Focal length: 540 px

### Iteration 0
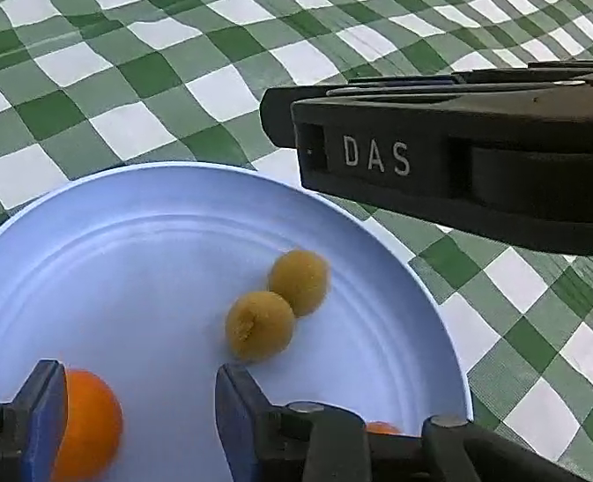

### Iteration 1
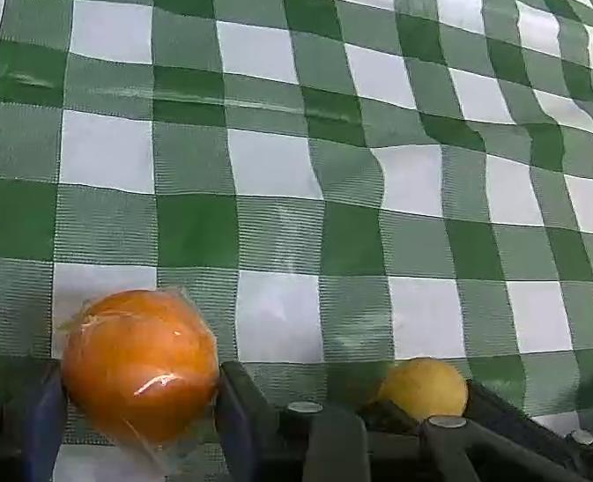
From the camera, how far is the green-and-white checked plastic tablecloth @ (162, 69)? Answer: 0.213 meters
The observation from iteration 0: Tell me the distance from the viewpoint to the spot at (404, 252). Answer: 0.266 meters
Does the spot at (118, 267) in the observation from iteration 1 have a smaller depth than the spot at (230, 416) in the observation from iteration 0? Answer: No
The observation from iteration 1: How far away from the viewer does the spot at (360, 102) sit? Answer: 0.246 meters
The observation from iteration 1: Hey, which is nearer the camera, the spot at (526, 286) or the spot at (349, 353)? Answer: The spot at (349, 353)
